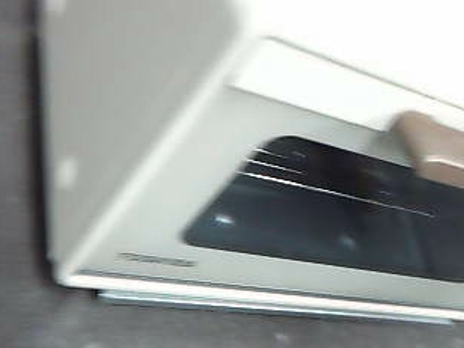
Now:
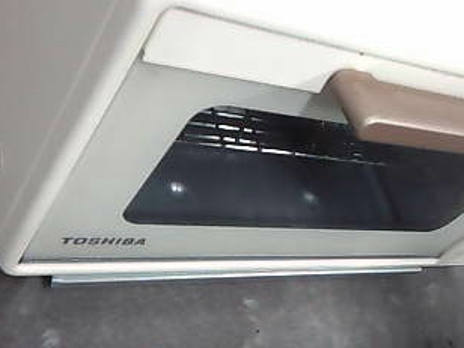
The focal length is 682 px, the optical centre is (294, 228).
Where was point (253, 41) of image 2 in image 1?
[331, 76]
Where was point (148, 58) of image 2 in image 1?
[234, 83]
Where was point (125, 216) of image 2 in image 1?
[180, 237]
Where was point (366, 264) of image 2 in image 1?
[399, 311]
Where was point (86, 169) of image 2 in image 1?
[155, 186]
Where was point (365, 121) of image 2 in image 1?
[427, 158]
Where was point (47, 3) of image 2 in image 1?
[135, 30]
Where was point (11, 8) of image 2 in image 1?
[95, 34]
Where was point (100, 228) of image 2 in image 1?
[154, 246]
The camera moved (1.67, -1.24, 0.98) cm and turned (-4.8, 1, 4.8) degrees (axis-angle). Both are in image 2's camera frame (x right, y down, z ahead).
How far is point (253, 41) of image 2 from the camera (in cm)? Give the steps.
Same point in image 1: (331, 76)
Lens distortion: small
Without the rotation = (331, 76) rotated by (4.8, -1, -4.8) degrees = (304, 13)
Parallax in x = 304 − 253 = 51 px
Pixels from centre = 304 − 294 = 10 px
Depth = (focal length × move right − pixels from centre × move ahead) / parallax = (682 × 1.67 − 10 × 0.98) / 51 = (1138.94 − 9.8) / 51 = 1129.14 / 51 = 22.1 cm
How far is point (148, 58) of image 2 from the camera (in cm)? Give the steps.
Same point in image 1: (234, 83)
Lens distortion: small
Without the rotation = (234, 83) rotated by (4.8, -1, -4.8) degrees = (206, 28)
Parallax in x = 206 − 148 = 58 px
Pixels from centre = 206 − 294 = -88 px
Depth = (focal length × move right − pixels from centre × move ahead) / parallax = (682 × 1.67 − (-88) × 0.98) / 58 = (1138.94 − (-86.24)) / 58 = 1225.18 / 58 = 21.1 cm
